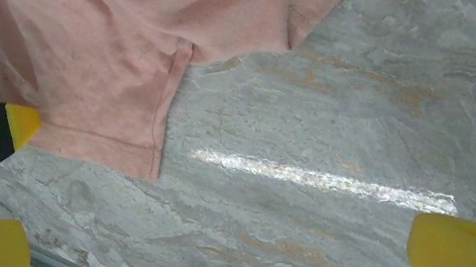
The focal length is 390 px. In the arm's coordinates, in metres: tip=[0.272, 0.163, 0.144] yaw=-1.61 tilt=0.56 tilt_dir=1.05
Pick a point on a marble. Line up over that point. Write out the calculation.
Marble: pixel (306, 155)
Spot straight below the gripper: (336, 112)
Offset right in the picture ~ -0.016 m
Offset up in the picture ~ -0.027 m
Picture right, in the arm's axes = (cos(yaw), sin(yaw)) = (cos(-1.61), sin(-1.61)) = (-0.039, -0.999)
Picture up, in the arm's axes = (-sin(yaw), cos(yaw)) = (0.999, -0.039)
Move = offset right * picture right + offset up * picture up = -0.016 * (-0.039, -0.999) + (-0.027) * (0.999, -0.039) = (-0.026, 0.017) m
Target = tip + move = (0.272, 0.163) + (-0.026, 0.017) = (0.246, 0.180) m
Length of the move = sqrt((-0.026)**2 + 0.017**2) = 0.031 m
Lined up to begin with (within 0.02 m)? 0.031 >= 0.02, so no
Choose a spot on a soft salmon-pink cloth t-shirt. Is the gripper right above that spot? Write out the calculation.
Soft salmon-pink cloth t-shirt: pixel (106, 5)
Spot straight below the gripper: (336, 112)
Offset right in the picture ~ -0.151 m
Offset up in the picture ~ 0.060 m
Picture right, in the arm's axes = (cos(yaw), sin(yaw)) = (cos(-1.61), sin(-1.61)) = (-0.039, -0.999)
Picture up, in the arm's axes = (-sin(yaw), cos(yaw)) = (0.999, -0.039)
Move = offset right * picture right + offset up * picture up = -0.151 * (-0.039, -0.999) + 0.060 * (0.999, -0.039) = (0.066, 0.149) m
Target = tip + move = (0.272, 0.163) + (0.066, 0.149) = (0.338, 0.312) m
Length of the move = sqrt(0.066**2 + 0.149**2) = 0.163 m
Lined up (within 0.02 m)? 0.163 >= 0.02, so no
